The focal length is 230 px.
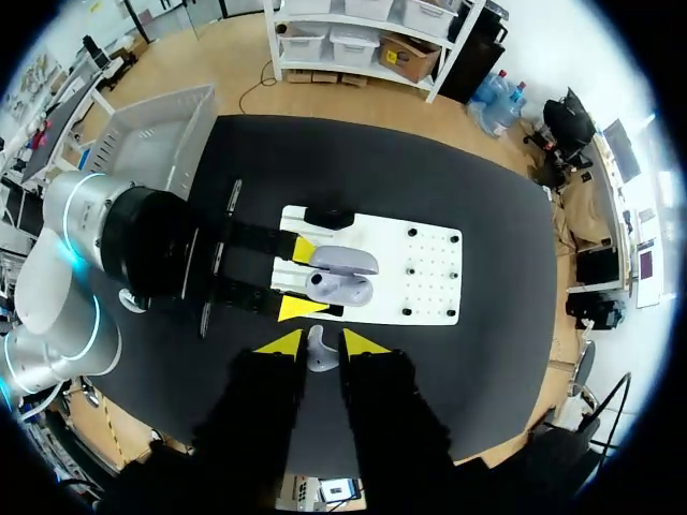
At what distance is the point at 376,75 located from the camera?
120.4 cm

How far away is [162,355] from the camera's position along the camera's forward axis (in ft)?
0.913

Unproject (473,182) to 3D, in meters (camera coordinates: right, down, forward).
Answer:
(0.285, -0.135, 0.373)

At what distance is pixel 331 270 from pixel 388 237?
196 millimetres

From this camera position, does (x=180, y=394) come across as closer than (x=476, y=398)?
Yes

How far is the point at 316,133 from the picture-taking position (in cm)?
37.1

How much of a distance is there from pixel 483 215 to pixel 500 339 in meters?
0.245

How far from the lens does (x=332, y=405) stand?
0.951 feet

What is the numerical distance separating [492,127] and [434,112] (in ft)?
1.659

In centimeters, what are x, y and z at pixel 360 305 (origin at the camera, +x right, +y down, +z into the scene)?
(2.1, 3.9, 15.6)

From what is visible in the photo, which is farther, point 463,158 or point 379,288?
point 463,158

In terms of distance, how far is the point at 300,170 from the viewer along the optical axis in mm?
355

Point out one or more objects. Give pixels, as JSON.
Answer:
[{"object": "small white earbud", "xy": [319, 348]}]

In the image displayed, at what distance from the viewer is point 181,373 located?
0.276m

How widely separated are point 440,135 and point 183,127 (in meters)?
1.518

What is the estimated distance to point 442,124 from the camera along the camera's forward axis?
4.312ft

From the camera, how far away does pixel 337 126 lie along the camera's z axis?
0.377 metres
